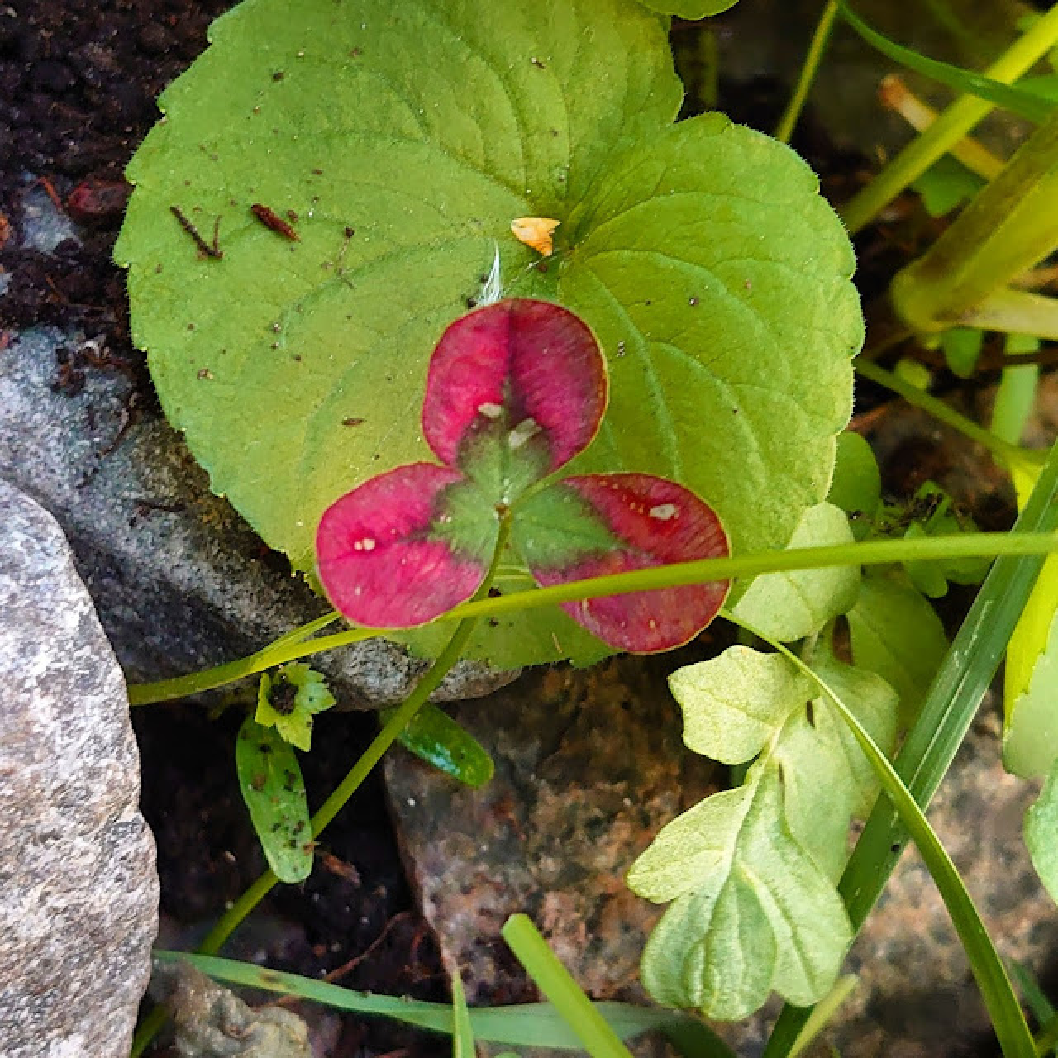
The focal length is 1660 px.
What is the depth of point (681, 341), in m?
0.119
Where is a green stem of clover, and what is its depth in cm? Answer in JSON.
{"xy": [349, 779], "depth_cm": 11.9}
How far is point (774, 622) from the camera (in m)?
0.126
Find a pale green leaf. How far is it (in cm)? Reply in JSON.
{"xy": [738, 910], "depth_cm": 11.6}
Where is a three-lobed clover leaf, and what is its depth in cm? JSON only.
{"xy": [498, 476], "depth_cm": 10.1}
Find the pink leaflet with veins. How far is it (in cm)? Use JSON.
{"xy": [645, 546], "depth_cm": 10.2}
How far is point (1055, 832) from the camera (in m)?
0.112
